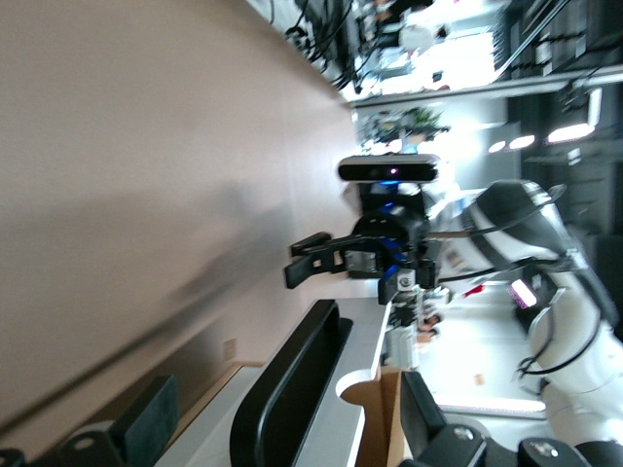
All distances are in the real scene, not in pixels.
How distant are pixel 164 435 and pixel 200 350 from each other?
0.268 m

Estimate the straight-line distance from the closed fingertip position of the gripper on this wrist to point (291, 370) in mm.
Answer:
44

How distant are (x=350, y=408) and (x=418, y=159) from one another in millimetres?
260

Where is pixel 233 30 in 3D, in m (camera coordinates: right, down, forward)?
(-0.109, -0.277, 0.500)

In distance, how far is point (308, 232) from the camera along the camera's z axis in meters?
0.782

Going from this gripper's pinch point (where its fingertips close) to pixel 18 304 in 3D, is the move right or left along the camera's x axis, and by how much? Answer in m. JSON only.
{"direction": "left", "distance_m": 0.164}

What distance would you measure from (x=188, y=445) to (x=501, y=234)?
0.433 metres

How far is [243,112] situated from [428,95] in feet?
3.045

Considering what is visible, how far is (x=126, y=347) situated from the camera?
0.297m

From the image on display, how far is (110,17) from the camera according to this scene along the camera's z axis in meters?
0.298

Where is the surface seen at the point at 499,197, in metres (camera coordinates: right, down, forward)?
(0.249, -0.053, 0.504)

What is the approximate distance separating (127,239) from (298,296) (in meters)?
0.427

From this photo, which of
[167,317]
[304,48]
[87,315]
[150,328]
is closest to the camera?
[87,315]

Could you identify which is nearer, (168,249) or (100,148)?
(100,148)

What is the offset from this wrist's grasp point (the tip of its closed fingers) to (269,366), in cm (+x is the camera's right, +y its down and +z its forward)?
(-1.5, 1.0, 4.7)

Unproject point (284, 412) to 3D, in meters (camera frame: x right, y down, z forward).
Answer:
(-0.016, 0.093, 0.200)

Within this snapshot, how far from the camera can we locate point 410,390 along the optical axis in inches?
5.23

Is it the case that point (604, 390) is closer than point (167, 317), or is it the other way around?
point (167, 317)

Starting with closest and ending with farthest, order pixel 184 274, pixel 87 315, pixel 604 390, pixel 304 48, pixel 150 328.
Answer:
pixel 87 315
pixel 150 328
pixel 184 274
pixel 604 390
pixel 304 48

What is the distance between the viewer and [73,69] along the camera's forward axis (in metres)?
0.264

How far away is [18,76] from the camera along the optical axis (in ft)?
0.746

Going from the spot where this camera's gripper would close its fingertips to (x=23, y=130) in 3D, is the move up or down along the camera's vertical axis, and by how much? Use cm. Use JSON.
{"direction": "up", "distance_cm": 12.8}

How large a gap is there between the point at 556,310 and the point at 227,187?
0.514 metres

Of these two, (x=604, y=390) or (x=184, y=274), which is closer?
(x=184, y=274)

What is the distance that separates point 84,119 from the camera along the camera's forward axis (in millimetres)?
270

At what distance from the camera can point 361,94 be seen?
134.6 centimetres

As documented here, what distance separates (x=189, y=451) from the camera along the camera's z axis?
31.1 cm
